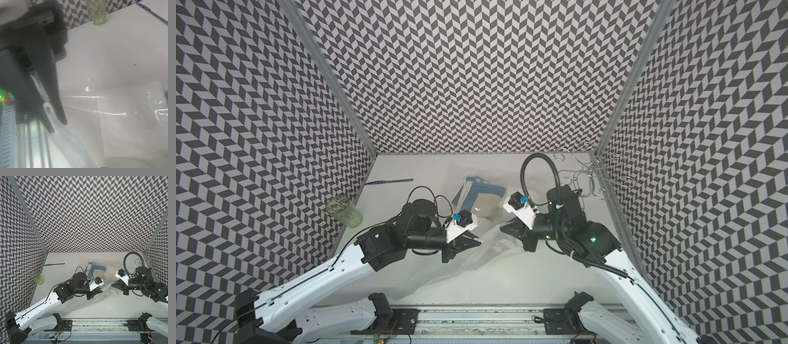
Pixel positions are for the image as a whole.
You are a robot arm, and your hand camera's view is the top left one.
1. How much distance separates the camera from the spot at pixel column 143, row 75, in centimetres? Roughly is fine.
46 cm
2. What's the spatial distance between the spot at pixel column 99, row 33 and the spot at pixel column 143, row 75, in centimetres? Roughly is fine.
26 cm
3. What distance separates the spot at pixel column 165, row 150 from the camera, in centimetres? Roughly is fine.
33 cm
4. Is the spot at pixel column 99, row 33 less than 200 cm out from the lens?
Yes
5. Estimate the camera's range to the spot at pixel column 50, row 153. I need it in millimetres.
395 mm
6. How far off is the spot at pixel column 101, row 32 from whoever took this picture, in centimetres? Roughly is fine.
64 cm
